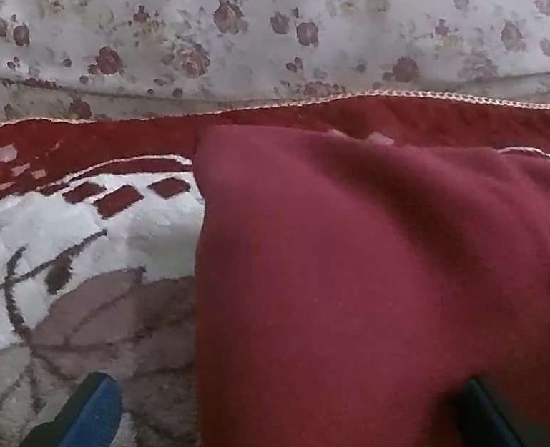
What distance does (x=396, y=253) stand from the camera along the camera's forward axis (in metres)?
0.13

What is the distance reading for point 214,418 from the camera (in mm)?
99

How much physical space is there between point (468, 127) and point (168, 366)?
312mm

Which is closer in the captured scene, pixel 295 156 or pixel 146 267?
pixel 295 156

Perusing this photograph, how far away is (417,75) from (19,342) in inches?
14.26

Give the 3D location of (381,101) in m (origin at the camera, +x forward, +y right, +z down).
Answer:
(0.358, 0.090, -0.105)

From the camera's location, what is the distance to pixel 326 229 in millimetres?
135

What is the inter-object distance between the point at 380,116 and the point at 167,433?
27.8cm

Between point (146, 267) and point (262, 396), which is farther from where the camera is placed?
point (146, 267)

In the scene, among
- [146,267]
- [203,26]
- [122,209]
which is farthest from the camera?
[203,26]

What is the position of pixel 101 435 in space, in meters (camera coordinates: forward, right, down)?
(0.096, -0.045, 0.053)

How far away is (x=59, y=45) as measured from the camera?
341mm

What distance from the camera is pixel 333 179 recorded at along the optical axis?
155 mm

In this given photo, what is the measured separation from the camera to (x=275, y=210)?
0.456 ft

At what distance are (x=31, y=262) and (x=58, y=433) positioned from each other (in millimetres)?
158

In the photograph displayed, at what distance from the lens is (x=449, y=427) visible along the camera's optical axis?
0.311 ft

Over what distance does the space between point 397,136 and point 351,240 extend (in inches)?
8.01

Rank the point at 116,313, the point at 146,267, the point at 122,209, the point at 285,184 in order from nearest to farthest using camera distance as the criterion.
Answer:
the point at 285,184 < the point at 116,313 < the point at 146,267 < the point at 122,209

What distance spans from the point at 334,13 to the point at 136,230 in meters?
0.25

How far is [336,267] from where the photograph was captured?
125 mm

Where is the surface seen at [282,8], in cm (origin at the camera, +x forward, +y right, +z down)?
(34.0, 0.5, -18.2)

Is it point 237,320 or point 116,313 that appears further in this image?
point 116,313

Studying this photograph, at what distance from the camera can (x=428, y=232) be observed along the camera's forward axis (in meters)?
0.14
